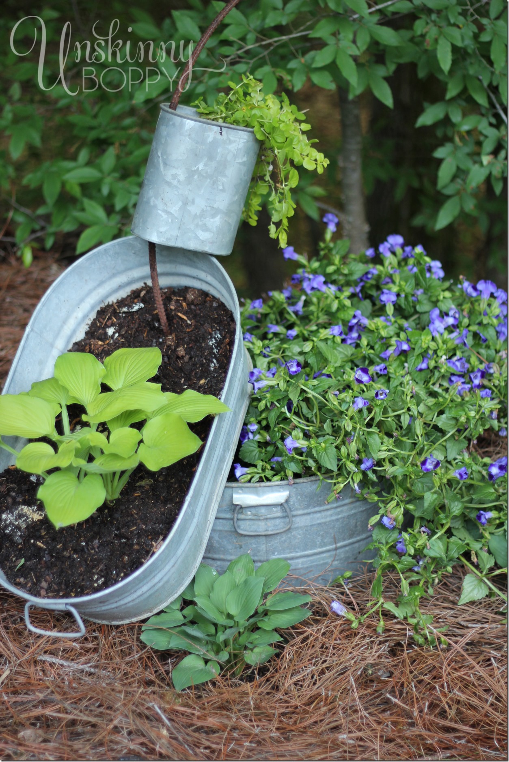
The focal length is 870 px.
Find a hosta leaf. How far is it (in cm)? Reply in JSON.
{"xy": [125, 402], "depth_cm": 134.1}
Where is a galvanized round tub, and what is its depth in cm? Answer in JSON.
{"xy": [292, 528], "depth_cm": 149.0}
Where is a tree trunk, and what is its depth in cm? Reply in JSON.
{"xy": [352, 174], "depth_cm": 212.1}
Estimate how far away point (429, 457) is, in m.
1.467
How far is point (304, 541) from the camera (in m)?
1.502
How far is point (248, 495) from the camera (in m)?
1.449
